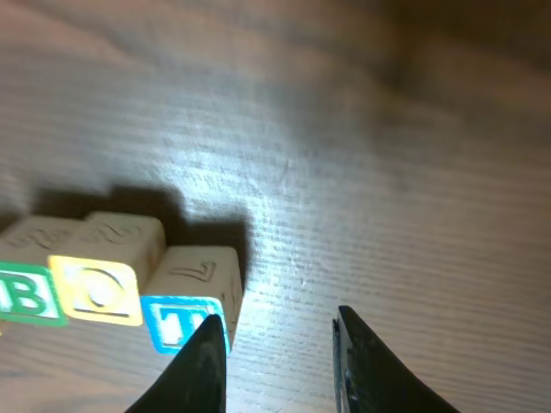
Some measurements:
**Question:** the depth at pixel [392, 85] in cm? A rough figure will do. Spell it out.
**Answer:** twelve centimetres

**Question:** Camera-to-pixel [54, 185] range in cm? A rough figure will do. Spell it out.
**Answer:** fifteen centimetres

**Question:** Give me the depth of pixel [300, 111]. (Unit: cm) A rough figure will do. Spell it out.
**Answer:** twelve centimetres

